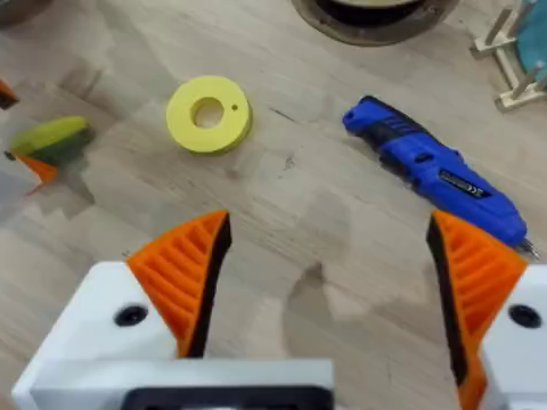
> Is the screwdriver at (x=435, y=177) more than 10 cm in width?
no
> Tell me how long the screwdriver at (x=435, y=177) is, end to end.
around 20.4 cm
> How distant is the screwdriver at (x=435, y=177) from the vegetable at (x=52, y=136)?
around 38.9 cm
> Can you tell how far the vegetable at (x=52, y=136) is from the camera?
around 43.2 cm
